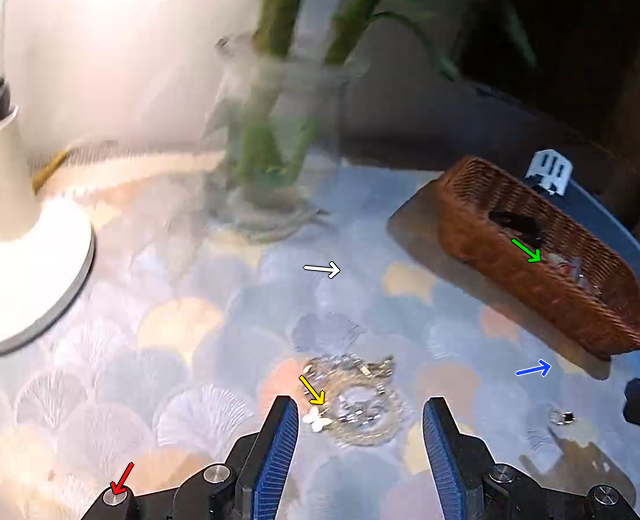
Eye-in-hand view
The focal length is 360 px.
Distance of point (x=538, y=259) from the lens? approx. 10.8 inches
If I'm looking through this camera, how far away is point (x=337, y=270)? approx. 11.7 inches
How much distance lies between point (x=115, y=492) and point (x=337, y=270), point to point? approx. 9.6 inches
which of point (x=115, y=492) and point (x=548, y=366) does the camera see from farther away point (x=548, y=366)
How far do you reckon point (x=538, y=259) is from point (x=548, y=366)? approx. 4.0 inches
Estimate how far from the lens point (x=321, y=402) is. approx. 8.1 inches
